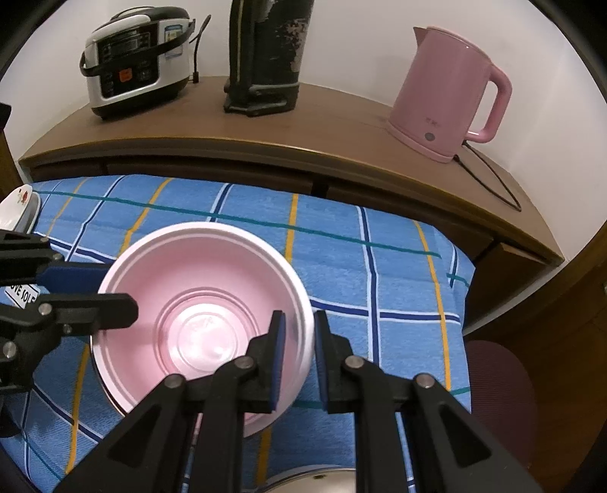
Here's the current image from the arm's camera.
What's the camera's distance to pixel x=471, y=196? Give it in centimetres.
27.5 cm

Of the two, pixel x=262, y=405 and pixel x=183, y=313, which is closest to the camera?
pixel x=262, y=405

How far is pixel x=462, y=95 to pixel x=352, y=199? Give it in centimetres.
26.3 cm

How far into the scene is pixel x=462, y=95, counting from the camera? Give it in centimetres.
22.0 cm

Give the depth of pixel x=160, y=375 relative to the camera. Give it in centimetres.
11.4 cm

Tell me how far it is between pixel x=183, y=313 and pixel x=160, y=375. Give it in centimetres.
4.7 cm

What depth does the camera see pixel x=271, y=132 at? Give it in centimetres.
25.6 cm

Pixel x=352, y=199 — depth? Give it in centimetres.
28.8 cm

